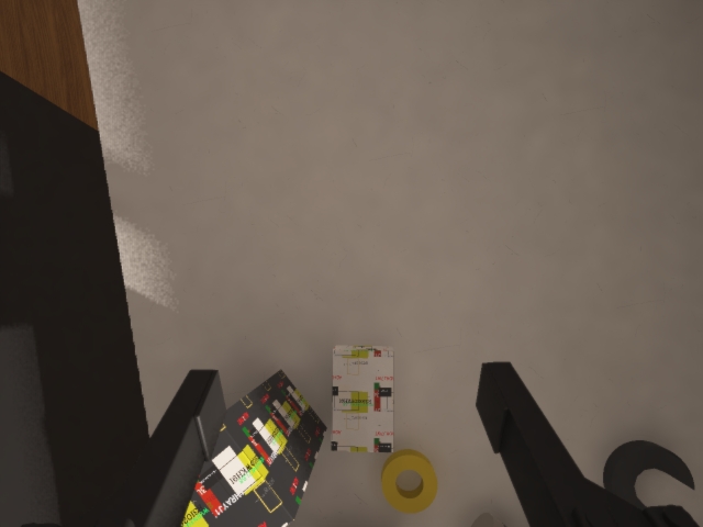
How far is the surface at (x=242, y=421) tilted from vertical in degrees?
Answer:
0 deg
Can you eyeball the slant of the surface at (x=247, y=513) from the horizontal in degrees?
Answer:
0 deg
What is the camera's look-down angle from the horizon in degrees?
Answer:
84 deg
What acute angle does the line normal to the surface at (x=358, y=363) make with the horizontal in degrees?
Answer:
90 deg
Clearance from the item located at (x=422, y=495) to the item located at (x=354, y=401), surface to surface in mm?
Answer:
16 mm
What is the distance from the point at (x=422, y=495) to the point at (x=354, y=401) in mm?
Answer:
138 mm
